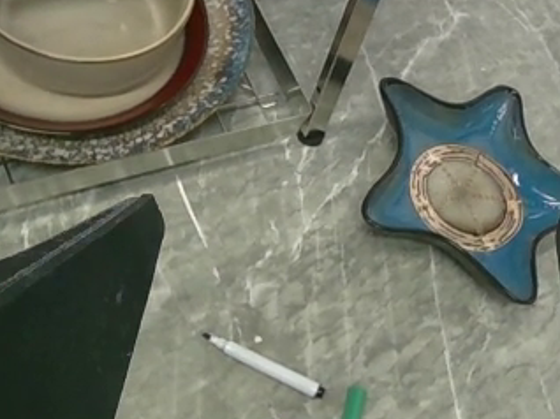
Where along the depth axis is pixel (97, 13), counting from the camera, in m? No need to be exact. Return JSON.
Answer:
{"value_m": 0.53}
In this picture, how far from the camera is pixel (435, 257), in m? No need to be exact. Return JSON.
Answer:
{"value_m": 0.55}
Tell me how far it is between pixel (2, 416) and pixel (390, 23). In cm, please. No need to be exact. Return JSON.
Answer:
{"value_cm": 64}
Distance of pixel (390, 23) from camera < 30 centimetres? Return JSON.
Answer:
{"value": false}
